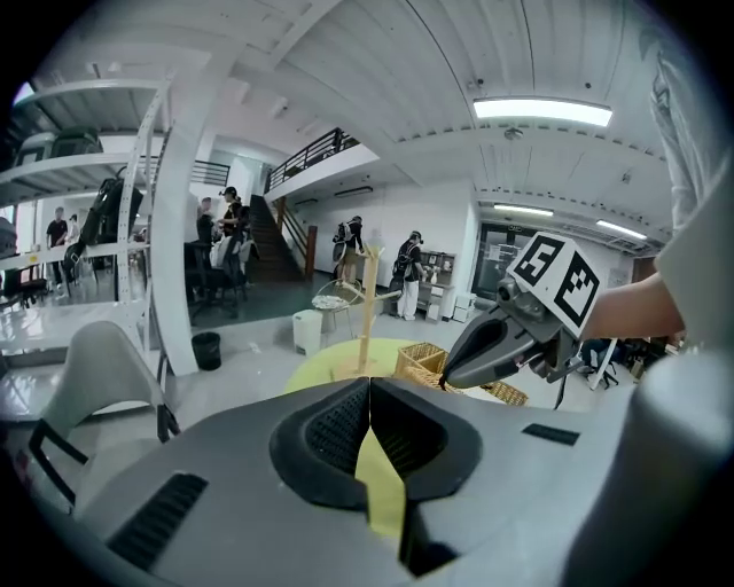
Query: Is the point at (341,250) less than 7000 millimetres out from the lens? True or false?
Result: True.
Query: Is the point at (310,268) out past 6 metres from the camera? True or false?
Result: False.
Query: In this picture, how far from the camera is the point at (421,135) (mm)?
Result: 1891 millimetres.
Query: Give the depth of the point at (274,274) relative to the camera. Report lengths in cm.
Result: 350.8 centimetres.
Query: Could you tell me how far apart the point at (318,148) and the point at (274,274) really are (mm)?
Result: 3603 millimetres.
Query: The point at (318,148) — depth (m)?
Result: 3.809 metres.
